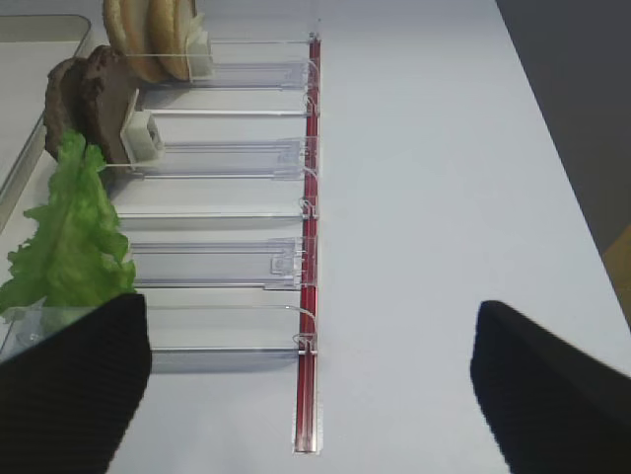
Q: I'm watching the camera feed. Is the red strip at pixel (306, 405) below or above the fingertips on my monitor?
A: below
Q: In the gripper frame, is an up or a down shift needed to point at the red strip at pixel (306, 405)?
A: down
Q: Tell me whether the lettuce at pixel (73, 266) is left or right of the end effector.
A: left
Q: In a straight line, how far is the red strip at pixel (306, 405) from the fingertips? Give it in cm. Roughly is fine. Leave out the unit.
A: 17
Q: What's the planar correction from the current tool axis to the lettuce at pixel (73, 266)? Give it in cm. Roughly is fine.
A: left: 14, down: 6
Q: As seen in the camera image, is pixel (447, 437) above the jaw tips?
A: no
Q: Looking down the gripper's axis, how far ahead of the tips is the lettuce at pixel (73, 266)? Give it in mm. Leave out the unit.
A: 147
